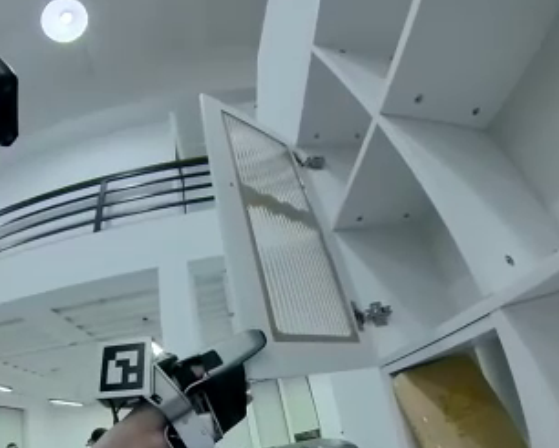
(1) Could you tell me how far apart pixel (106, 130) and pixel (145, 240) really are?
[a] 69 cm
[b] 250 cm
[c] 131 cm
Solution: b
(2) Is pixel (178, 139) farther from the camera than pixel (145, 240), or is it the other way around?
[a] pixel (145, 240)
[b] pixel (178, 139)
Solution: b
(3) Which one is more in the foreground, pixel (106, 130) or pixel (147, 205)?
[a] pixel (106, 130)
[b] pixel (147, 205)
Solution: b
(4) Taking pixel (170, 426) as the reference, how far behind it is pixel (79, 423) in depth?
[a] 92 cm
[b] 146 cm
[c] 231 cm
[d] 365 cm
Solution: d
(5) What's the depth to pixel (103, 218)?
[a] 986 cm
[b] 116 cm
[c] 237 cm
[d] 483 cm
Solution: c
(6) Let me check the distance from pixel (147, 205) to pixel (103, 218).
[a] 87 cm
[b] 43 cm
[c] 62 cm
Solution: b
